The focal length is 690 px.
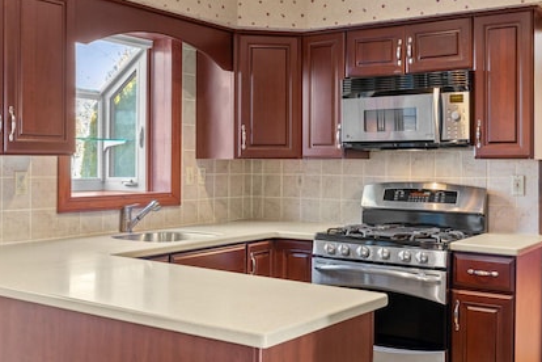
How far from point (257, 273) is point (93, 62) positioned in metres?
1.46

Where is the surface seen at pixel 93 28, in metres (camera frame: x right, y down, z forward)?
(-0.83, -0.72, 3.21)

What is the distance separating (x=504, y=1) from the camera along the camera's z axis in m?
3.46

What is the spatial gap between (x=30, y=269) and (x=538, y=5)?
2683mm

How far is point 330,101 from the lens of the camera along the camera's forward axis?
4049 millimetres

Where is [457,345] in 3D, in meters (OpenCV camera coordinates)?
(0.90, 0.79, 3.35)

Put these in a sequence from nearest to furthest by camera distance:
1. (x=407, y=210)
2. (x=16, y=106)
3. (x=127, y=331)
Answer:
(x=127, y=331) < (x=16, y=106) < (x=407, y=210)

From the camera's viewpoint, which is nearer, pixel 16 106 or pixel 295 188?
pixel 16 106

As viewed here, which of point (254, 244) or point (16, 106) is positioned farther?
point (254, 244)

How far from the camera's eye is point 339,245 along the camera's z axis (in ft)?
11.9

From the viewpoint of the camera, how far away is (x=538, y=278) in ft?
11.8

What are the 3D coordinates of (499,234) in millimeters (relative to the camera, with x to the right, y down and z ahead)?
(1239, 287, 3754)

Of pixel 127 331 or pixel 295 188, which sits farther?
pixel 295 188

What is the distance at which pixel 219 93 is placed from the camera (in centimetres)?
414

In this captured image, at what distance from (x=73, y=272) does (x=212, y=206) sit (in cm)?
202

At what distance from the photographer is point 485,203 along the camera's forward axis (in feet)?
12.5

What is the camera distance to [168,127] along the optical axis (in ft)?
13.5

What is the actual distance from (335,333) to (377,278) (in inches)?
64.6

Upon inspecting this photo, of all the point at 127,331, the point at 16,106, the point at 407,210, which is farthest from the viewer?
the point at 407,210

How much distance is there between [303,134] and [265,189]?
2.30 feet

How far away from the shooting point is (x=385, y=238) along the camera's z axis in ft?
11.5

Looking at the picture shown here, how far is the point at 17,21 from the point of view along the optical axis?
2823mm

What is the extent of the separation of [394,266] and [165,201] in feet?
4.65
